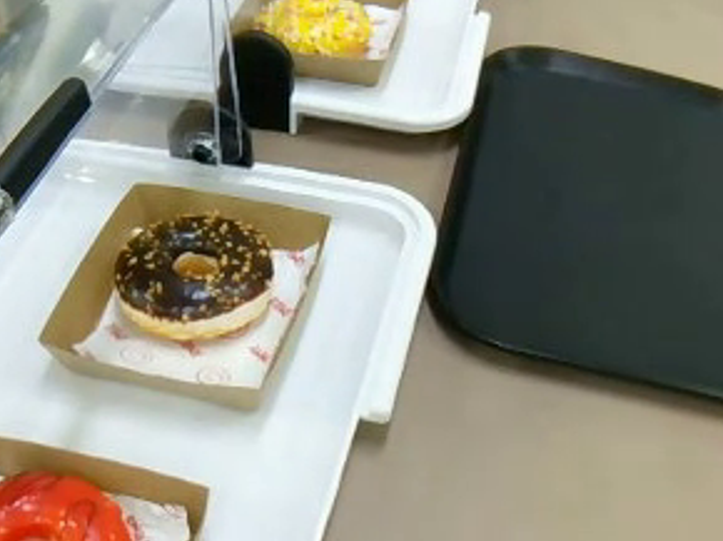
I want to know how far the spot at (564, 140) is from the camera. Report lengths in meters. 0.674 meters.
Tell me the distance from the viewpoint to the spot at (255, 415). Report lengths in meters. 0.474 meters.
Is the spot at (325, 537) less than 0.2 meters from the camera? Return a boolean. False
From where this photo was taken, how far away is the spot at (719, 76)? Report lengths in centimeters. 77.4 centimeters.
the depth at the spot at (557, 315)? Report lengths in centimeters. 54.5 centimeters.
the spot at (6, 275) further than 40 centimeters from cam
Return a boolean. True
